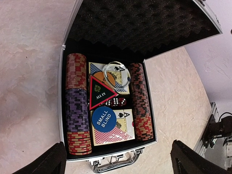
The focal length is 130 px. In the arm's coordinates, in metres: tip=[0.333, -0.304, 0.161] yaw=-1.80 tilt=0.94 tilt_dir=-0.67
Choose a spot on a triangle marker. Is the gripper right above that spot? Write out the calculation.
Triangle marker: pixel (99, 92)
Going straight down, the gripper lands at: (83, 142)
Offset right in the picture ≈ 0.029 m
Offset up in the picture ≈ 0.087 m
Picture right, in the arm's axes = (cos(yaw), sin(yaw)) = (cos(-1.80), sin(-1.80)) = (-0.227, -0.974)
Picture up, in the arm's axes = (-sin(yaw), cos(yaw)) = (0.974, -0.227)
Move = offset right × picture right + offset up × picture up = 0.029 × (-0.227, -0.974) + 0.087 × (0.974, -0.227) = (0.078, -0.048) m
Target = tip + move = (0.333, -0.304) + (0.078, -0.048) = (0.411, -0.352) m
Length of the move = √(0.078² + (-0.048)²) = 0.092 m
Lined up (within 0.02 m)? 0.092 ≥ 0.02, so no
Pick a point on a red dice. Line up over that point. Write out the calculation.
Red dice: pixel (115, 102)
Going straight down, the gripper lands at: (83, 142)
Offset right in the picture ≈ 0.070 m
Offset up in the picture ≈ 0.077 m
Picture right, in the arm's axes = (cos(yaw), sin(yaw)) = (cos(-1.80), sin(-1.80)) = (-0.227, -0.974)
Picture up, in the arm's axes = (-sin(yaw), cos(yaw)) = (0.974, -0.227)
Move = offset right × picture right + offset up × picture up = 0.070 × (-0.227, -0.974) + 0.077 × (0.974, -0.227) = (0.059, -0.086) m
Target = tip + move = (0.333, -0.304) + (0.059, -0.086) = (0.392, -0.390) m
Length of the move = √(0.059² + (-0.086)²) = 0.104 m
Lined up already (within 0.02 m)? 0.104 ≥ 0.02, so no
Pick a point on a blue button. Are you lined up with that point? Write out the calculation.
Blue button: pixel (104, 118)
Going straight down, the gripper lands at: (83, 142)
Offset right in the picture ≈ 0.043 m
Offset up in the picture ≈ 0.042 m
Picture right, in the arm's axes = (cos(yaw), sin(yaw)) = (cos(-1.80), sin(-1.80)) = (-0.227, -0.974)
Picture up, in the arm's axes = (-sin(yaw), cos(yaw)) = (0.974, -0.227)
Move = offset right × picture right + offset up × picture up = 0.043 × (-0.227, -0.974) + 0.042 × (0.974, -0.227) = (0.031, -0.051) m
Target = tip + move = (0.333, -0.304) + (0.031, -0.051) = (0.364, -0.355) m
Length of the move = √(0.031² + (-0.051)²) = 0.060 m
Lined up (within 0.02 m)? 0.060 ≥ 0.02, so no
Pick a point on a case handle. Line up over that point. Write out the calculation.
Case handle: pixel (115, 164)
Going straight down, the gripper lands at: (83, 142)
Offset right in the picture ≈ 0.078 m
Offset up in the picture ≈ -0.052 m
Picture right, in the arm's axes = (cos(yaw), sin(yaw)) = (cos(-1.80), sin(-1.80)) = (-0.227, -0.974)
Picture up, in the arm's axes = (-sin(yaw), cos(yaw)) = (0.974, -0.227)
Move = offset right × picture right + offset up × picture up = 0.078 × (-0.227, -0.974) + (-0.052) × (0.974, -0.227) = (-0.068, -0.064) m
Target = tip + move = (0.333, -0.304) + (-0.068, -0.064) = (0.265, -0.368) m
Length of the move = √((-0.068)² + (-0.064)²) = 0.093 m
Lined up already (within 0.02 m)? 0.093 ≥ 0.02, so no
